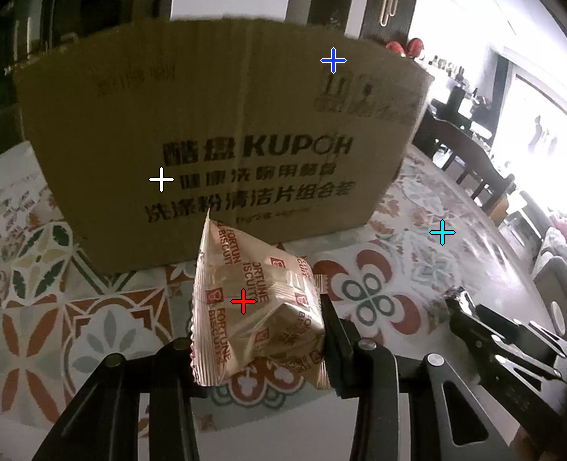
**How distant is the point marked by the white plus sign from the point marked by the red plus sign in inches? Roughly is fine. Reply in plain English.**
Around 3 inches.

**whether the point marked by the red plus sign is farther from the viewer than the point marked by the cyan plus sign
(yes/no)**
no

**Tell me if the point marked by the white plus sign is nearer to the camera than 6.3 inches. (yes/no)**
yes

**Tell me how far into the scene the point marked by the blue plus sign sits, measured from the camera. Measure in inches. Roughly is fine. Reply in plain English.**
I'd estimate 3 inches.

